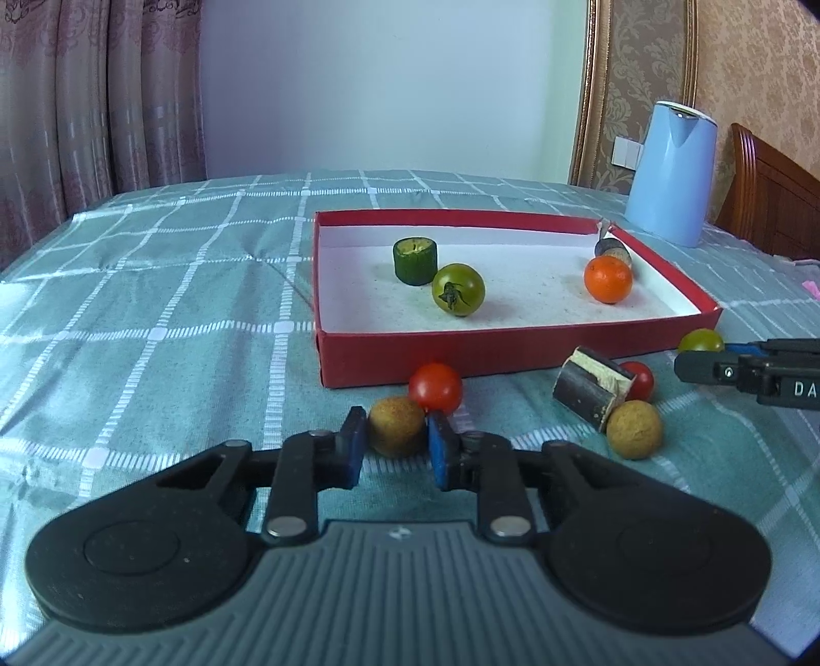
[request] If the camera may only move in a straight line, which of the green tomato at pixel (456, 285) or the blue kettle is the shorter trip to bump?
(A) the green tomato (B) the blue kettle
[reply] (A) the green tomato
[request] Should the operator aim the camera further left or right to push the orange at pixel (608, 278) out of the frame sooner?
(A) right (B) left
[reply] (B) left
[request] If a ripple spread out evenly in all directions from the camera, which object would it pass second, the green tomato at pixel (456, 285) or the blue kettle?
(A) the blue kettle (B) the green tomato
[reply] (A) the blue kettle
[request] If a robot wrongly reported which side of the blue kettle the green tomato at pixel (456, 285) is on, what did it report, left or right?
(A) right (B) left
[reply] (A) right
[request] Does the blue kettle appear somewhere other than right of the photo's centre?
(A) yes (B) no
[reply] (B) no
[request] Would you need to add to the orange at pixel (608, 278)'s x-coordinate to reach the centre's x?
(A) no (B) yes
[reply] (A) no
